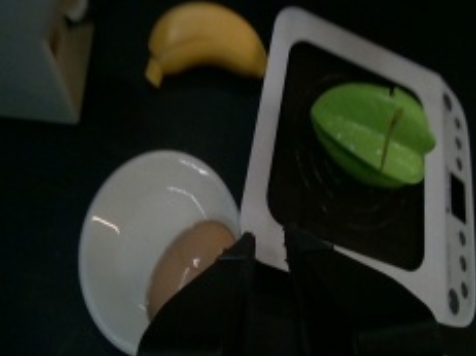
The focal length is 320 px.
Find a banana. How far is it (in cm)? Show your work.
Pixel: (194, 33)
Edges: (149, 46), (257, 37)
Span in the image = sqrt((257 - 149)^2 + (46 - 37)^2) = 108 px
Actual span: about 7.7 cm
Distance from the camera = focal length * actual span / span in the image = 320 * 7.7 / 108 = 22.8 cm
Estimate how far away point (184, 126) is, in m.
0.23
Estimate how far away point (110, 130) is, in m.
0.22
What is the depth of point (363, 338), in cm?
7.1
